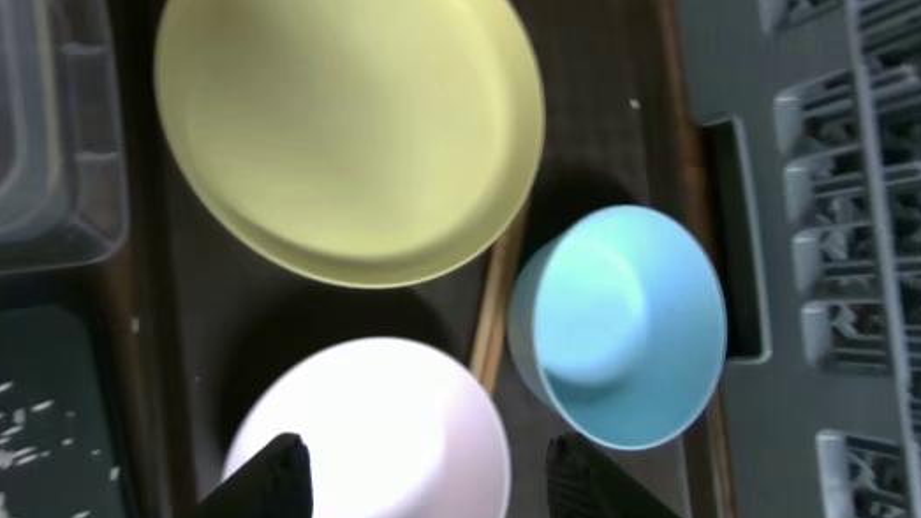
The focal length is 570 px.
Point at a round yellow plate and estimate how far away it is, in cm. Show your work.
Position in the image: (347, 83)
Edge pixels: (161, 114), (543, 114)
Size in the image = 543 - 161 = 382 px
Real size ≈ 18.1 cm
Depth = focal length · real size / size in the image = 570 · 18.1 / 382 = 27.0 cm
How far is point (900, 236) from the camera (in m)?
0.432
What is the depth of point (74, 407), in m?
0.230
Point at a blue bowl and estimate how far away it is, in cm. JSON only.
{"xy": [618, 309], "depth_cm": 32.8}
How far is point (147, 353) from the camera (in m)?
0.241
